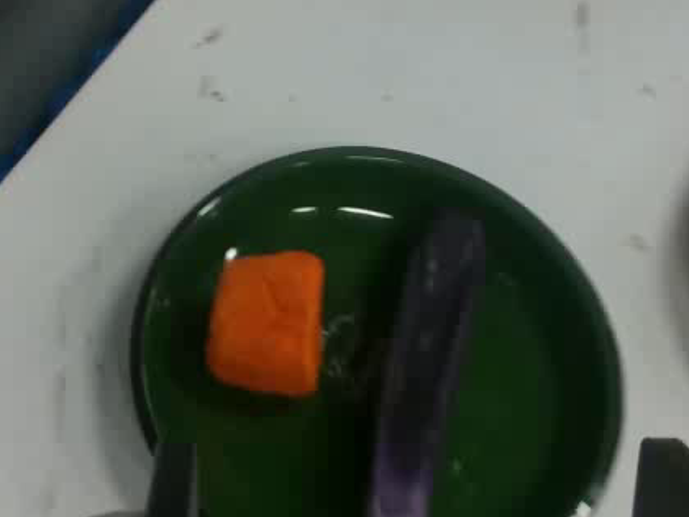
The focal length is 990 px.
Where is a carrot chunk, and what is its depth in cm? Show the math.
Position in the image: (269, 320)
Edge pixels: (263, 394), (266, 254)
Span in pixels = √((266 - 263)² + (394 - 254)²) = 140 px
Physical span ≈ 6.3 cm
Distance = focal length · physical span / span in pixels = 990 · 6.3 / 140 = 44.5 cm
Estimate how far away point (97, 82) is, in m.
0.552
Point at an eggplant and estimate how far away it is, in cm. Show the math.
Position in the image: (424, 370)
Edge pixels: (380, 404), (441, 417)
Span in pixels = √((441 - 380)² + (417 - 404)²) = 62 px
Physical span ≈ 2.7 cm
Distance = focal length · physical span / span in pixels = 990 · 2.7 / 62 = 43.1 cm
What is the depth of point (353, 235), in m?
0.510
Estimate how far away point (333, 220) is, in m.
0.512
